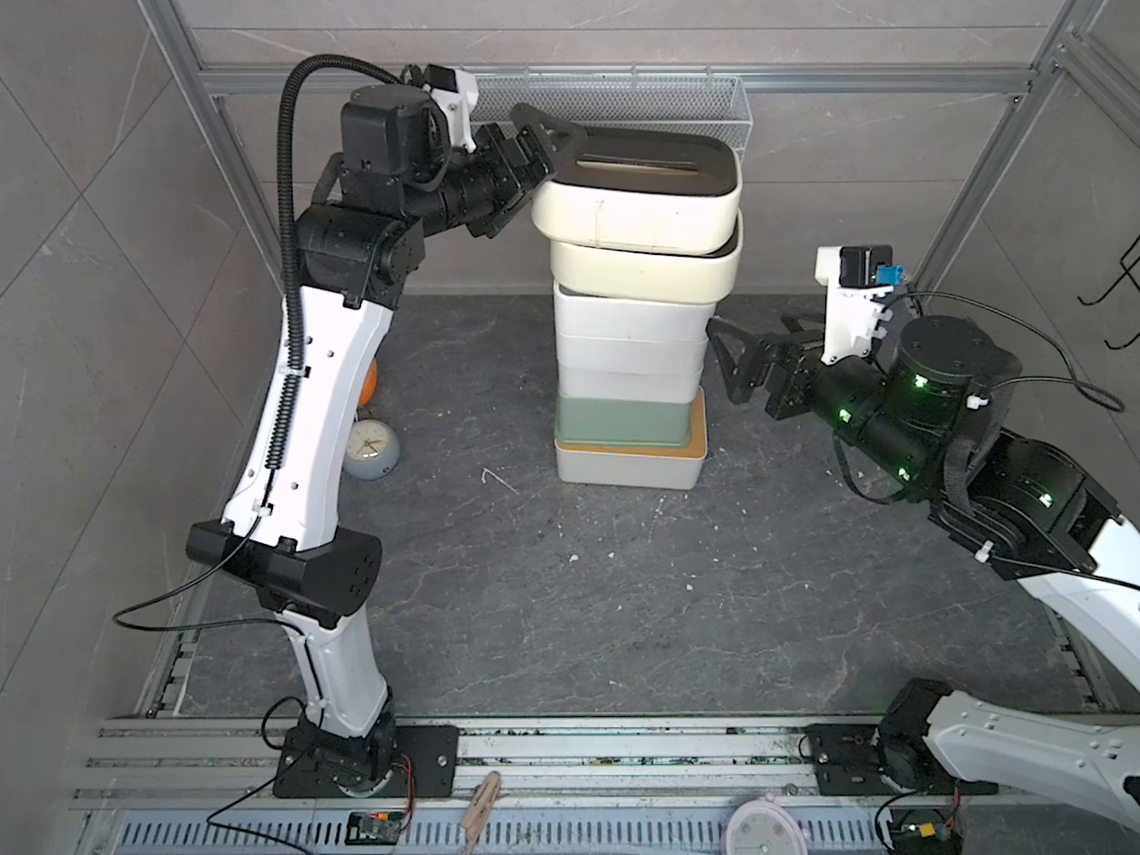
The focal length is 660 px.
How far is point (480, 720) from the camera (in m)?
0.784
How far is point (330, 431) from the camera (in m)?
0.462
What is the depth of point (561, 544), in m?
0.922
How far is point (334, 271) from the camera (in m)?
0.460
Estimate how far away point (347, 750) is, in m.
0.641
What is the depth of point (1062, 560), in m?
0.396
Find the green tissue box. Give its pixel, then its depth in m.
(579, 420), 0.902 m
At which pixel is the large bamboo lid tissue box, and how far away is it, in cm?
(642, 467), 96.2 cm
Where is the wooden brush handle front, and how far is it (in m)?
(492, 785), 0.727 m
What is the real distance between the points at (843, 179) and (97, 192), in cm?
103.7
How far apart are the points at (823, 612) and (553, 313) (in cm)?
53.6
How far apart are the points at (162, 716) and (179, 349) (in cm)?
46.9
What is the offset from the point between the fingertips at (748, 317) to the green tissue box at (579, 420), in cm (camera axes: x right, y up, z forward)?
-15.6, -12.7, 29.7
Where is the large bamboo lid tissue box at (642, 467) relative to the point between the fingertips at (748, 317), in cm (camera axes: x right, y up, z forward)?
-6.4, -20.2, 35.7
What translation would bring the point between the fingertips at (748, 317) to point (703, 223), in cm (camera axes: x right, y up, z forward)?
-3.9, 8.9, 1.2
